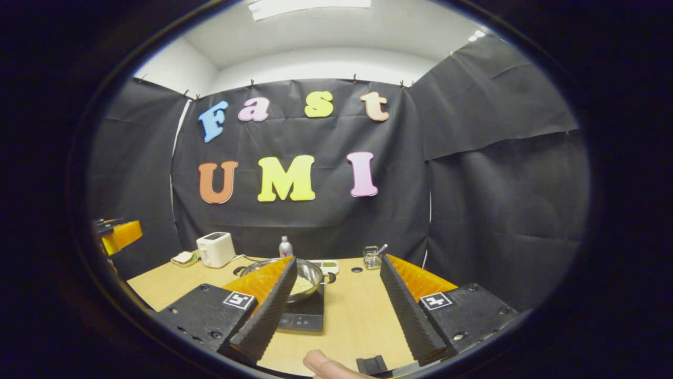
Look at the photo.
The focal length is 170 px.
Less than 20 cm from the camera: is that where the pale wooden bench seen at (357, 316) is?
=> no
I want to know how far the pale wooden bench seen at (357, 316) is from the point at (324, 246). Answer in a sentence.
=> The point at (324, 246) lies at a distance from the pale wooden bench seen at (357, 316) of about 632 mm.
